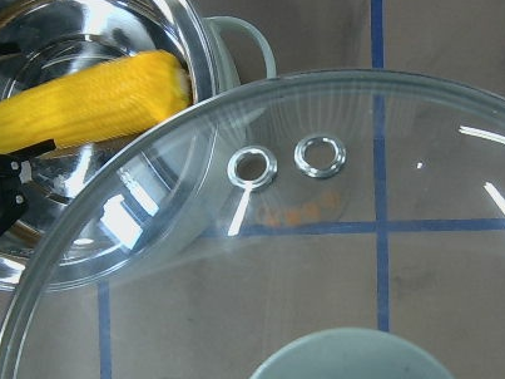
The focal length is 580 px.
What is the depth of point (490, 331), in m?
0.49
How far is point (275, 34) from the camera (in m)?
0.49
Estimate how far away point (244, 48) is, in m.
0.49
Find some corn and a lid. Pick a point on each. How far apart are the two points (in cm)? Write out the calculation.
Corn: at (118, 98), depth ≈ 39.7 cm
Lid: at (410, 206), depth ≈ 48.9 cm
Difference in the image plane ≈ 22.8 cm
Depth difference = 48.9 - 39.7 = 9.2 cm
Straight-line distance = √(difference in the image plane² + depth difference²) = √(22.8² + 9.2²) = 24.6 cm
